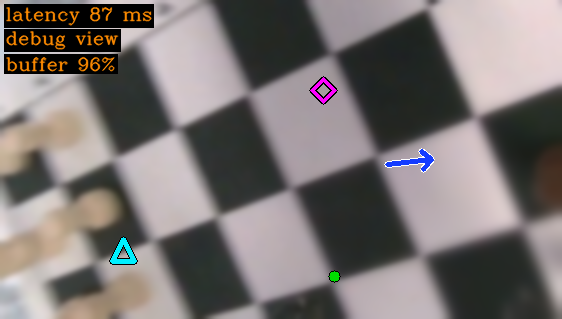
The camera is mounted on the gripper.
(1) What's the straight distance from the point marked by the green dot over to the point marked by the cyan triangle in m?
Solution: 0.101 metres
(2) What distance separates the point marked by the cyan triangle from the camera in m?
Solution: 0.275 metres
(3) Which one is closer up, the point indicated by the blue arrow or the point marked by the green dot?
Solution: the point indicated by the blue arrow
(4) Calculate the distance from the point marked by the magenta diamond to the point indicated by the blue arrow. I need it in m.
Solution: 0.044 metres
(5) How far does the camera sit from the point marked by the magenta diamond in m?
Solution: 0.203 metres
